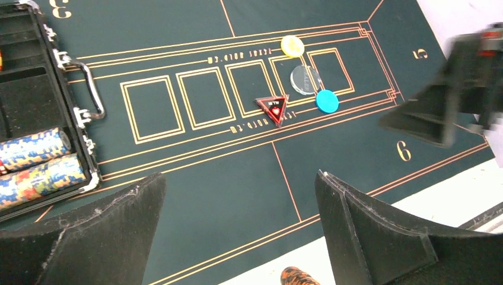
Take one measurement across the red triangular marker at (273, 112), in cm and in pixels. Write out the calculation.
Real size ≈ 5.1 cm
Opposite edges: (271, 97), (275, 123)
Size in pixels = √((275 − 271)² + (123 − 97)²) = 26 px
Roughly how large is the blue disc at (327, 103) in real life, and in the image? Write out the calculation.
Real size ≈ 5.0 cm
Opposite edges: (327, 89), (327, 113)
Size in pixels = 113 − 89 = 24 px
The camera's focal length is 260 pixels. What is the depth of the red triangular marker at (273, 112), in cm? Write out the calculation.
Depth = focal length × real size / size in pixels = 260 × 5.1 / 26 = 51.0 cm
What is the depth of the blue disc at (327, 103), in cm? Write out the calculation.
Depth = focal length × real size / size in pixels = 260 × 5.0 / 24 = 54.2 cm
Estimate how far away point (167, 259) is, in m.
0.377
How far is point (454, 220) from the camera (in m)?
0.540
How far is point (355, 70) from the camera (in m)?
0.568
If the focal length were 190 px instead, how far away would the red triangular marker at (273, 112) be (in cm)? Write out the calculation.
Depth = focal length × real size / size in pixels = 190 × 5.1 / 26 = 37.3 cm
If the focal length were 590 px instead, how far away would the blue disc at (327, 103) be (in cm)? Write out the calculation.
Depth = focal length × real size / size in pixels = 590 × 5.0 / 24 = 122.9 cm
